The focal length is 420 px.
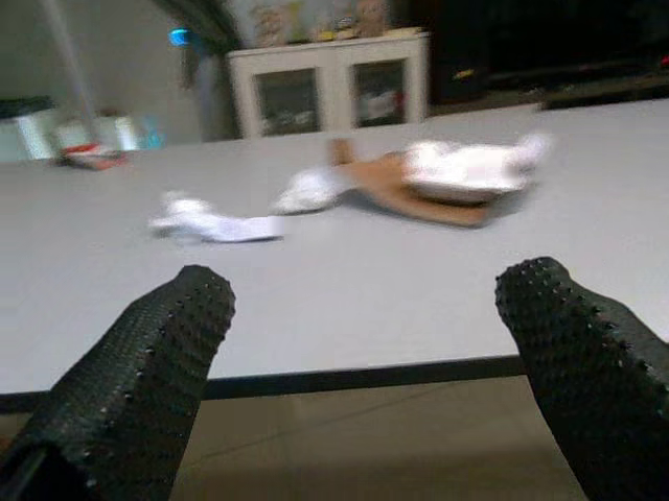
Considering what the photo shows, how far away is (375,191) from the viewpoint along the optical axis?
40.6 cm

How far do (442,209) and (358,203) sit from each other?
87 mm

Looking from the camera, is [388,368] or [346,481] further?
[346,481]

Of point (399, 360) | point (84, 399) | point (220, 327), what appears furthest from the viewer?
point (399, 360)

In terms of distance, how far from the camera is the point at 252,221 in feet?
1.232

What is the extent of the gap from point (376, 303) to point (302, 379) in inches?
2.83

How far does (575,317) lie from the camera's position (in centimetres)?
7.5

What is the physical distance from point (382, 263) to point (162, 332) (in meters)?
0.251

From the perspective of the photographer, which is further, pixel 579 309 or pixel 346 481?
pixel 346 481

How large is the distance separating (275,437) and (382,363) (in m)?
0.822

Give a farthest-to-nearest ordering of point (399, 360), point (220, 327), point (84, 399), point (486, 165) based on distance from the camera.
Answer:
point (486, 165), point (399, 360), point (220, 327), point (84, 399)

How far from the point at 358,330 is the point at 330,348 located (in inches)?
0.85

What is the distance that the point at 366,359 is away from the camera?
21.5cm

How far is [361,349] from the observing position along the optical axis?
8.81 inches

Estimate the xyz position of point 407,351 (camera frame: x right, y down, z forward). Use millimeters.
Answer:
(38, 56, 220)

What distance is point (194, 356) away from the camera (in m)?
0.080

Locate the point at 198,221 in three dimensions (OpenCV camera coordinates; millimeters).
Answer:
(-120, -20, 363)

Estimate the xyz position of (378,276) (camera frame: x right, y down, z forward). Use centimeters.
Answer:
(3.1, 2.2, 29.5)

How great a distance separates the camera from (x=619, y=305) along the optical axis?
0.075 meters

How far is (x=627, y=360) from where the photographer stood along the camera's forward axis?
0.207 feet

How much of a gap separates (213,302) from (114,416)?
3.6cm

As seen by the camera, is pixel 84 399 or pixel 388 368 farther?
pixel 388 368

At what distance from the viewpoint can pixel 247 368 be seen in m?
0.220
